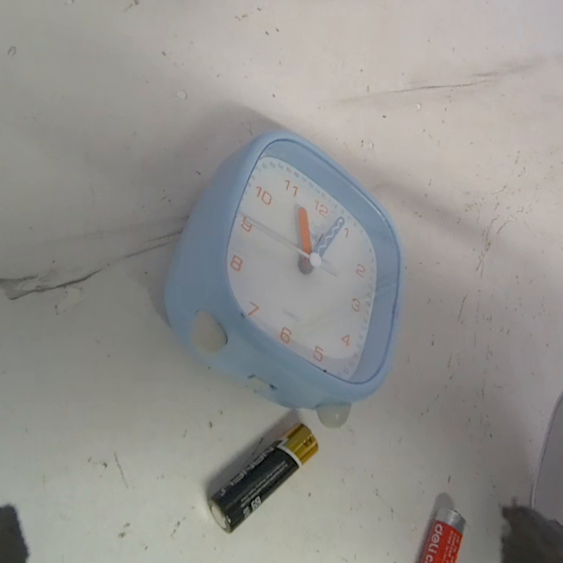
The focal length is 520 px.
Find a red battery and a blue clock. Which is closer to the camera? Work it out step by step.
Red battery: at (443, 535), depth ≈ 24.7 cm
Blue clock: at (286, 262), depth ≈ 20.0 cm
Compare the depths: 20.0 < 24.7
Closer to the camera: blue clock
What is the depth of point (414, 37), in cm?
33.2
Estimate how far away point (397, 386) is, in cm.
26.4
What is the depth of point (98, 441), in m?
0.185
